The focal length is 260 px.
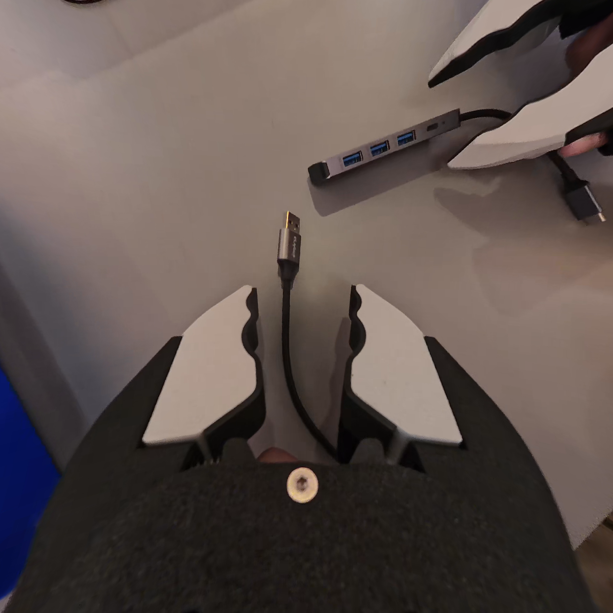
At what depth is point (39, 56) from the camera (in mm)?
196

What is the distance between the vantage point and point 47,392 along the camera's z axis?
15.4 cm

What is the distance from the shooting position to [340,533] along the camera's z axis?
43 mm

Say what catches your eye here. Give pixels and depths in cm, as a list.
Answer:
- small plug (584, 202): 18.2 cm
- grey plug (289, 244): 16.3 cm
- blue bin (19, 448): 13.5 cm

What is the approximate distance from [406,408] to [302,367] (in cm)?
10.1

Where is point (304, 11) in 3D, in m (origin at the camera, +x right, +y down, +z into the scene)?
(-0.001, -0.246, 0.215)

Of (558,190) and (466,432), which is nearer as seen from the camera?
(466,432)

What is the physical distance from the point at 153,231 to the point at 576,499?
0.315 m

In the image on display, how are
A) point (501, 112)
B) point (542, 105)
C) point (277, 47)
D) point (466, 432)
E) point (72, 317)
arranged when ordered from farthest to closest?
point (277, 47)
point (501, 112)
point (72, 317)
point (542, 105)
point (466, 432)

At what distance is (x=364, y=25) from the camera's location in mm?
214

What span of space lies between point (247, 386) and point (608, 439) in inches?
9.16

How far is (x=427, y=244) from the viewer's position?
182 millimetres

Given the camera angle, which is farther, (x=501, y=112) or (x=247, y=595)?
(x=501, y=112)

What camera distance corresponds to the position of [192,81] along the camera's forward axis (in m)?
0.198

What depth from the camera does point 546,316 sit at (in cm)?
17.5

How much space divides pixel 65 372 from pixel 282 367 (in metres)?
0.132

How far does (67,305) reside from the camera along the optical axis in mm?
163

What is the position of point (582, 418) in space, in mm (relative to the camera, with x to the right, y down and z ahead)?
(176, 71, 163)
